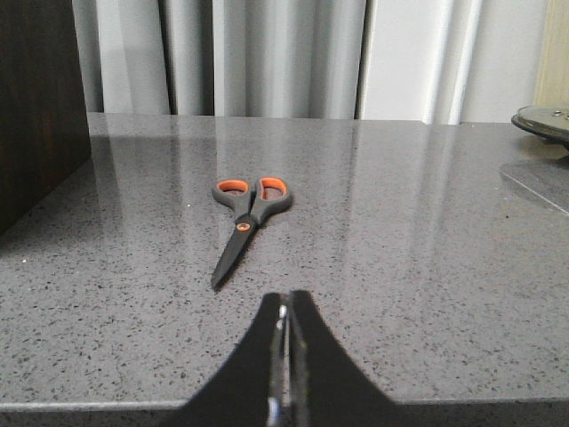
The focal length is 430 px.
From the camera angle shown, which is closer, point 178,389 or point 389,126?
point 178,389

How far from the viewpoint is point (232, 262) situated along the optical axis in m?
0.311

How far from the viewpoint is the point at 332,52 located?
767 mm

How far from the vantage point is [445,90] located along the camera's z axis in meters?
0.808

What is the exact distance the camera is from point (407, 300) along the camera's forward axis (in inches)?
11.34

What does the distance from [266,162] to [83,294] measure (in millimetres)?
312

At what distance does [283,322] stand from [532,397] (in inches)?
7.36

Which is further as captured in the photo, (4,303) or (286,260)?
(286,260)

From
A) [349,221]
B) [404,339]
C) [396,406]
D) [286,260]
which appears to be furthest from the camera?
[349,221]

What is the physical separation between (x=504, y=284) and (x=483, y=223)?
105 millimetres

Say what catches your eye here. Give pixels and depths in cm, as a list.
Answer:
- scissors (244, 218): 37.5 cm

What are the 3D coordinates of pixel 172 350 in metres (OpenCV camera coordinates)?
(-0.062, 0.079, 0.237)

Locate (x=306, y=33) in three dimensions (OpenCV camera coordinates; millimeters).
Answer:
(31, -293, 751)

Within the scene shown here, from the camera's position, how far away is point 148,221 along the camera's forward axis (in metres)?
0.379

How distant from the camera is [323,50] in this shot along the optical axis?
2.543 feet

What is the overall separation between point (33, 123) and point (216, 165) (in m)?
0.198

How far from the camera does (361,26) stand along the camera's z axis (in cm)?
74.8

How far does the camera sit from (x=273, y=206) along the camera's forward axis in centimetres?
40.0
